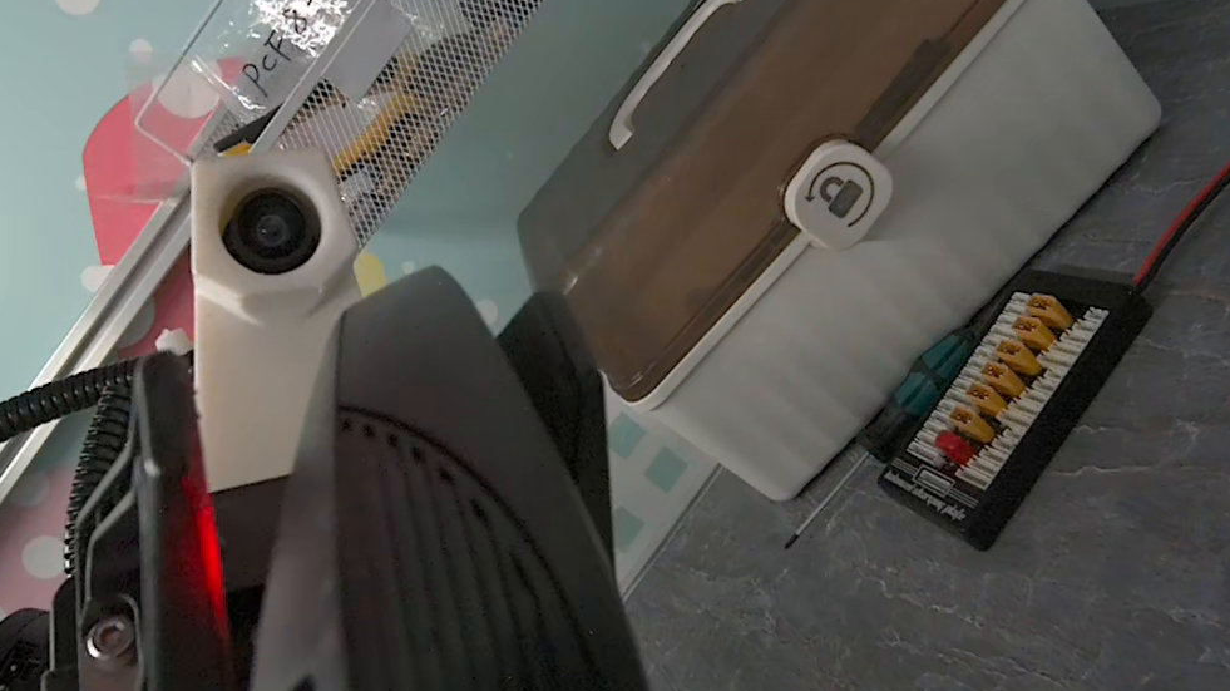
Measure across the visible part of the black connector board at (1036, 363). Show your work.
True size ≈ 14.3 cm
Edge pixels: (931, 518), (1094, 280)
Size in pixels = √((1094 − 931)² + (518 − 280)²) = 288 px
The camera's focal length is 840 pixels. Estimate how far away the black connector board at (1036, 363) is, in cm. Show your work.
Distance = focal length × true size / size in pixels = 840 × 14.3 / 288 = 41.7 cm
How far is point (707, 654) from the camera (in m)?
0.534
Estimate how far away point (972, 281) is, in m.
0.497
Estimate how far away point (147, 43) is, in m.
0.583
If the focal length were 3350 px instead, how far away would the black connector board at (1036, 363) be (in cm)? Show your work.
Distance = focal length × true size / size in pixels = 3350 × 14.3 / 288 = 166.3 cm
